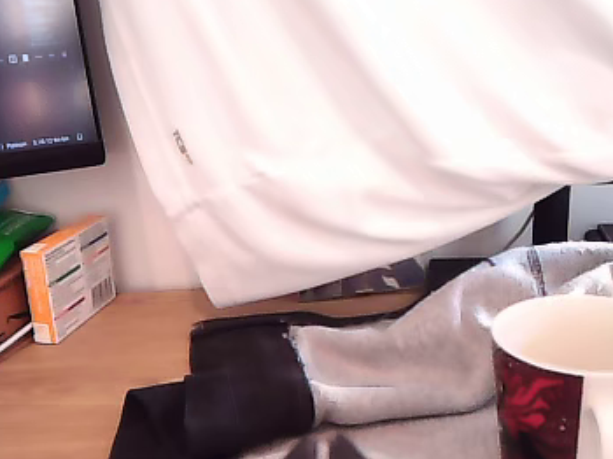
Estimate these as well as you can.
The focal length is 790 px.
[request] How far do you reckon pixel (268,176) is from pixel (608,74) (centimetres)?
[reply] 22.0
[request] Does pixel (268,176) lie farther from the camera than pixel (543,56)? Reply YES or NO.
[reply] YES
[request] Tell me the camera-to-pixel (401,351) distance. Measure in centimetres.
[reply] 50.9
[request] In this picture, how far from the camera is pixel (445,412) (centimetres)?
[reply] 45.8
